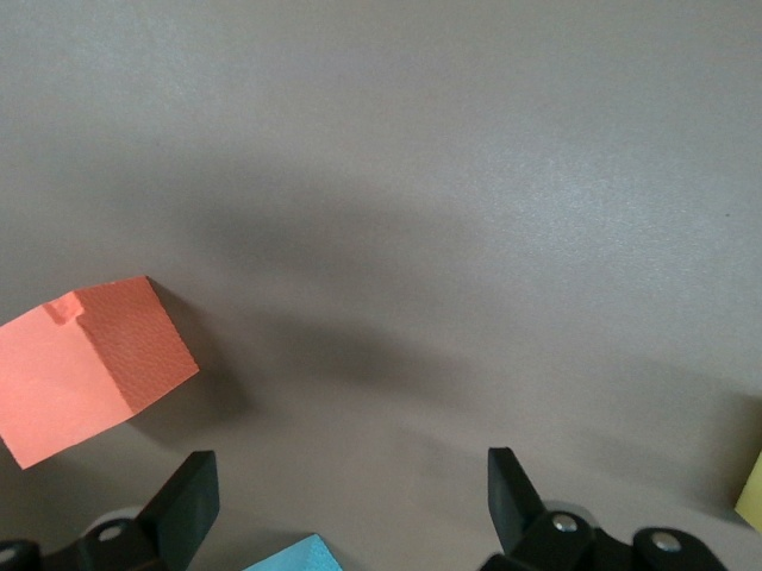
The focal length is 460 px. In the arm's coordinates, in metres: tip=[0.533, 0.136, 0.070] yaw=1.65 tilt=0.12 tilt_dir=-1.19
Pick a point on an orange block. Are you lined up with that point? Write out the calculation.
Orange block: pixel (97, 353)
Going straight down, the gripper lands at: (378, 380)
Error right in the picture ~ -0.112 m
Error up in the picture ~ 0.028 m
Picture right, in the arm's axes = (cos(yaw), sin(yaw)) = (cos(1.65), sin(1.65)) = (-0.079, 0.997)
Picture up, in the arm's axes = (-sin(yaw), cos(yaw)) = (-0.997, -0.079)
Move = error right * picture right + error up * picture up = -0.112 * (-0.079, 0.997) + 0.028 * (-0.997, -0.079) = (-0.019, -0.114) m
New position = tip + move = (0.533, 0.136) + (-0.019, -0.114) = (0.514, 0.022) m
Length of the move = sqrt((-0.019)**2 + (-0.114)**2) = 0.116 m
Lined up (within 0.02 m)? 0.116 >= 0.02, so no
